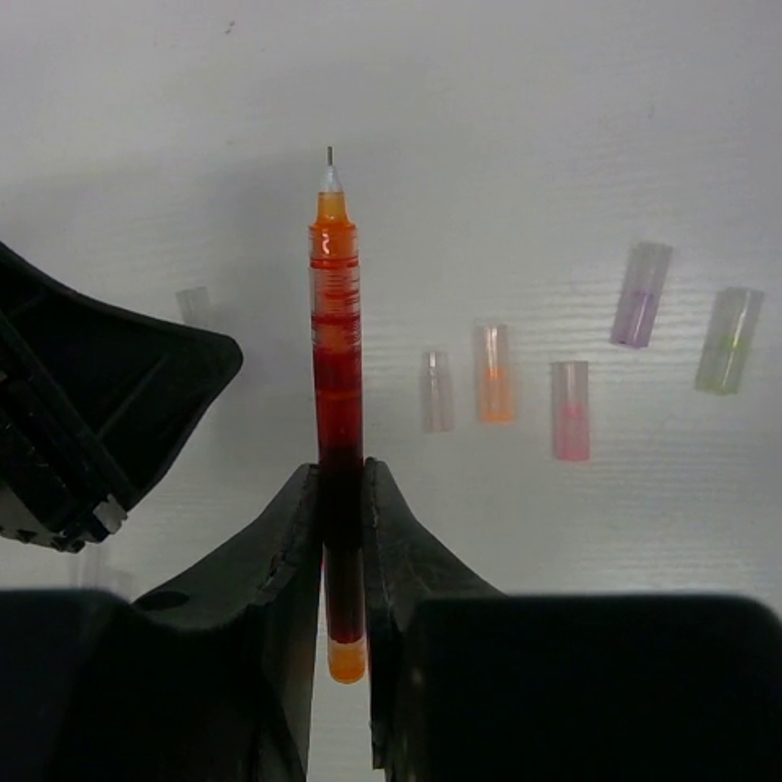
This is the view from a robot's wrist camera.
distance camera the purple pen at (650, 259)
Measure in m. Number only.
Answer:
0.25
